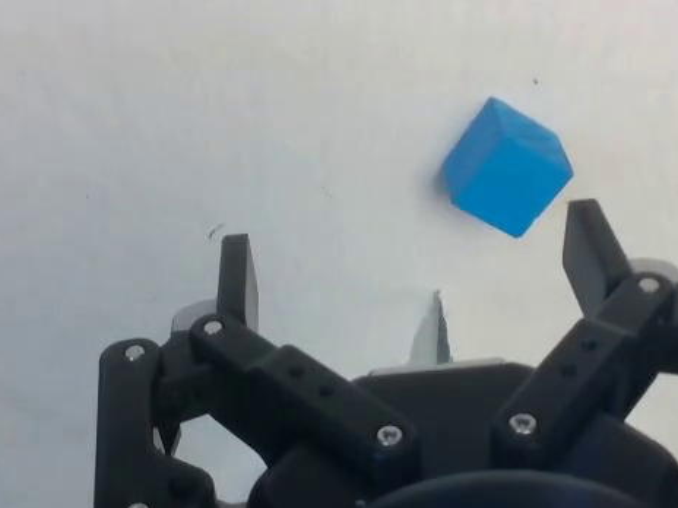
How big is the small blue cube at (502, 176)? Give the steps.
Real span: about 6.5 cm
Edge pixels: (475, 215), (539, 124)
Span in pixels = sqrt((539 - 475)^2 + (215 - 124)^2) = 111 px
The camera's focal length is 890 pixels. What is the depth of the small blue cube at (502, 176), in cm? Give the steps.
Distance from the camera = focal length * real span / span in pixels = 890 * 6.5 / 111 = 52.1 cm
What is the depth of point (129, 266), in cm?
60.2
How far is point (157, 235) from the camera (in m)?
0.586
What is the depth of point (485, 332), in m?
0.629
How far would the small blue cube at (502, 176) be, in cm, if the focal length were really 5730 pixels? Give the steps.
Distance from the camera = focal length * real span / span in pixels = 5730 * 6.5 / 111 = 335.5 cm
